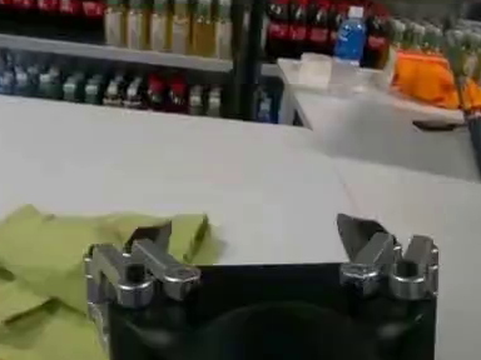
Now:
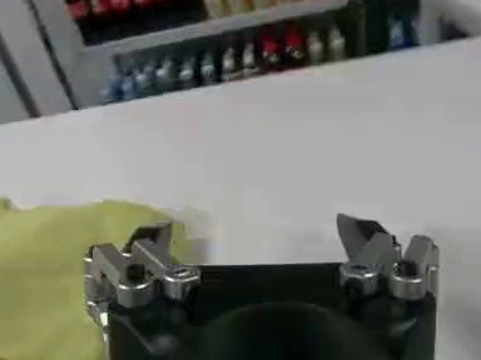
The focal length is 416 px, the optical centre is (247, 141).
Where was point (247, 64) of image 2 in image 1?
[130, 95]
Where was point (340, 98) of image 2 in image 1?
[168, 141]
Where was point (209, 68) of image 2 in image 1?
[94, 88]
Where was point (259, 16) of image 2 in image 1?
[153, 58]
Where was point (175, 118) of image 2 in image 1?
[28, 121]
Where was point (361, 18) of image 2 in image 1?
[238, 86]
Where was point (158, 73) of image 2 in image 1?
[41, 77]
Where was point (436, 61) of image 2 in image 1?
[252, 135]
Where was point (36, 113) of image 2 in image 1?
out of view
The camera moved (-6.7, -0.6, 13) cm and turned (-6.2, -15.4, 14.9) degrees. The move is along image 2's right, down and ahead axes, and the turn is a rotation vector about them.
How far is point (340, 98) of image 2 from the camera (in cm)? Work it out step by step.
Same point in image 1: (168, 141)
Lens distortion: small
With the camera's turn undone = (168, 141) rotated by (6.2, 15.4, -14.9) degrees = (276, 102)
Parallax in x = 276 − 340 = -64 px
Pixels from centre = 276 − 247 = 29 px
Depth = (focal length × move right − pixels from centre × move ahead) / parallax = (416 × (-6.7) − 29 × 13) / (-64) = (-2787.2 − 377) / (-64) = -3164.2 / (-64) = 49.4 cm
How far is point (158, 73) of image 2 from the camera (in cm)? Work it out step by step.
Same point in image 1: (41, 77)
Lens distortion: small
With the camera's turn undone = (41, 77) rotated by (6.2, 15.4, -14.9) degrees = (150, 76)
Parallax in x = 150 − 158 = -8 px, too small to triangulate
Estimated depth ≈ 138.5 cm
